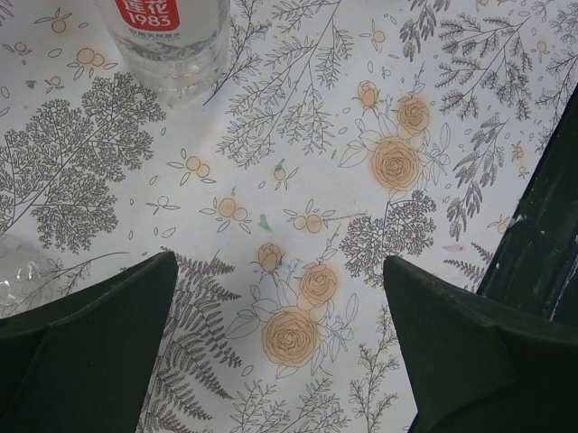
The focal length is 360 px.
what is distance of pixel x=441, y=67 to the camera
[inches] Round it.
11 inches
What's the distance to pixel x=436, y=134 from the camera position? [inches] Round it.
11 inches
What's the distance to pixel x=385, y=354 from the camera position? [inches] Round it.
10 inches
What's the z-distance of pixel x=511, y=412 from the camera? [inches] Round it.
3 inches
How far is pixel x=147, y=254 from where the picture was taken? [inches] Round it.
9 inches
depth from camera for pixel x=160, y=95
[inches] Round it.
9 inches
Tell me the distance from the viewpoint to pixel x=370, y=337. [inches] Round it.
10 inches
